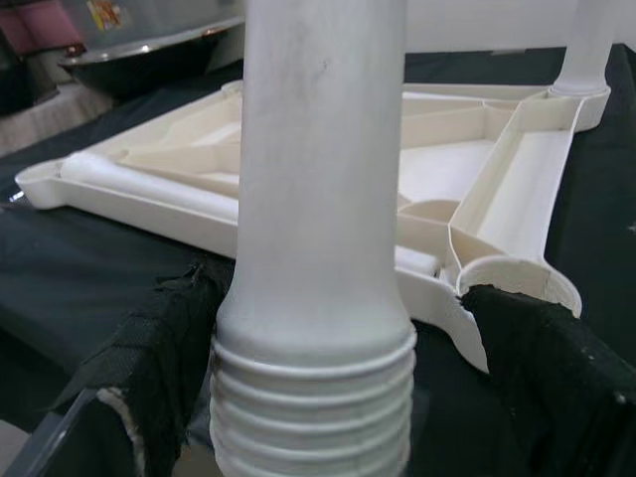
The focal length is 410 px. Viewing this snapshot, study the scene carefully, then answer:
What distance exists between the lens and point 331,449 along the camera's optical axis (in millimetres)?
75

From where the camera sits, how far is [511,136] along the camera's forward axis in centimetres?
34.5

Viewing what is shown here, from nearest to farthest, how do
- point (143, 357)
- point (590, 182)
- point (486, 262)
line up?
point (143, 357) < point (486, 262) < point (590, 182)

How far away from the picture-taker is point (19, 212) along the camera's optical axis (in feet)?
1.394

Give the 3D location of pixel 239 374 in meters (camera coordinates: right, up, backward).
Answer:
(-0.016, -0.027, -0.079)

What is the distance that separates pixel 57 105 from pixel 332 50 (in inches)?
44.33

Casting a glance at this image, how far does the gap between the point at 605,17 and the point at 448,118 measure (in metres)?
0.169

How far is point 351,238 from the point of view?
7.7cm

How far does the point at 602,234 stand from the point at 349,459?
0.796 ft

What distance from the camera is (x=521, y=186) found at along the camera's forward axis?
0.285 meters

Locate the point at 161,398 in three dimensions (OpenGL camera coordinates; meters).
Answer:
(-0.027, -0.028, -0.067)

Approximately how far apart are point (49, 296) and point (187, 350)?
283mm

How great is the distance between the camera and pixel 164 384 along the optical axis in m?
0.068

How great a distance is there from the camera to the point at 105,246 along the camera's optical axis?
33.9cm

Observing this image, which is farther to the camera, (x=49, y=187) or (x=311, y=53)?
(x=49, y=187)

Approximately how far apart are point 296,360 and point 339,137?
0.137 feet

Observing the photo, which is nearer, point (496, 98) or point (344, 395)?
point (344, 395)

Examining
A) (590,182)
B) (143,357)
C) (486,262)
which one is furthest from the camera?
(590,182)

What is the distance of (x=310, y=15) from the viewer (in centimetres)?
7.1

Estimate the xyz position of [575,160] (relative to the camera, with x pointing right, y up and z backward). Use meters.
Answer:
(0.212, 0.063, -0.337)

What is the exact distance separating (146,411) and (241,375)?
20mm

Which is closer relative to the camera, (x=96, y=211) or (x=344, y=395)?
(x=344, y=395)

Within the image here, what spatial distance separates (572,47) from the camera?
0.390m
